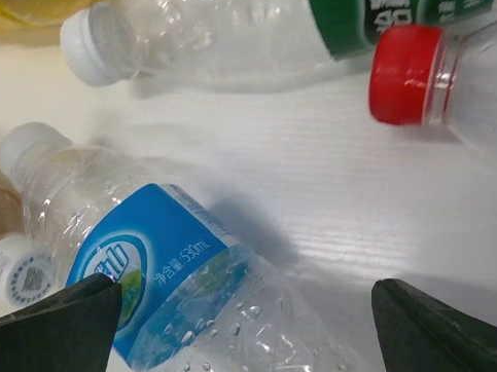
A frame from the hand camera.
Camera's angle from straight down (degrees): 24 deg
